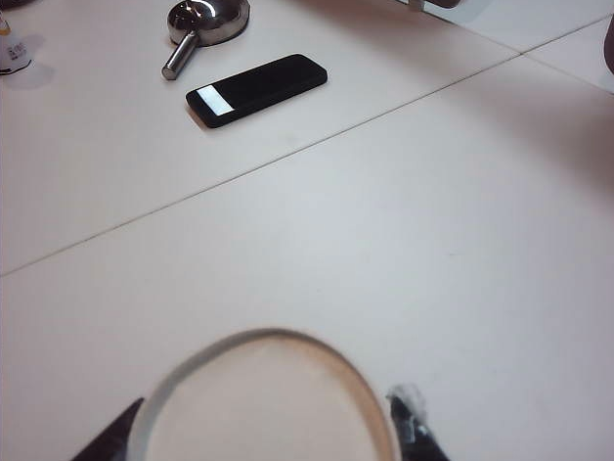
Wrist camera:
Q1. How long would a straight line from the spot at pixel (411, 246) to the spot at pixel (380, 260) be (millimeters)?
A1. 28 millimetres

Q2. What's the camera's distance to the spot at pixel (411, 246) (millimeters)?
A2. 349 millimetres

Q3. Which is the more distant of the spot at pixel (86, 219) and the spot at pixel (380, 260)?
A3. the spot at pixel (86, 219)

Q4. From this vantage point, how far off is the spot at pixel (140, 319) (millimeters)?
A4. 333 millimetres

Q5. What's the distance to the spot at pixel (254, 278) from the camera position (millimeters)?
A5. 347 millimetres

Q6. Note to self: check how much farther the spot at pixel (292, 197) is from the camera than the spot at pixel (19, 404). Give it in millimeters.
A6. 110 millimetres

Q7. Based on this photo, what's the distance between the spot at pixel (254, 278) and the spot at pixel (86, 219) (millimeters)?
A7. 187 millimetres

